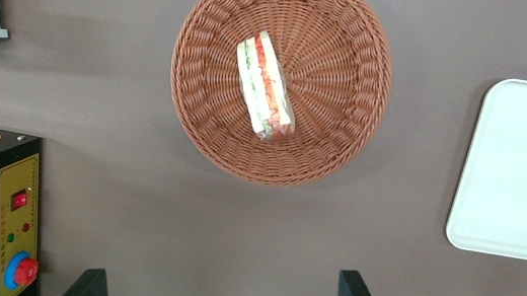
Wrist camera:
1. Compute the x-y correction (gripper frame, no approach) needed to point the gripper at the sandwich. In cm, please. Roughly is fine. Just the number. Use signs: + is right and down.
(3, -8)
2. how much further does the gripper need to advance to be level with the sandwich
In cm, please. Roughly is fine. Just the number.
34
3. In the wrist camera, up or down from the end effector centerline, how far is the round reddish-brown basket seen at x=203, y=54, in cm? Roughly is fine. Just the number. Positive means down.
-12
4. From the fingertips, how far forward (along the gripper axis) is the round reddish-brown basket, in cm? Roughly is fine. Just the number.
42
5. Which direction, left or right, aligns the end effector with the round reddish-brown basket?
left
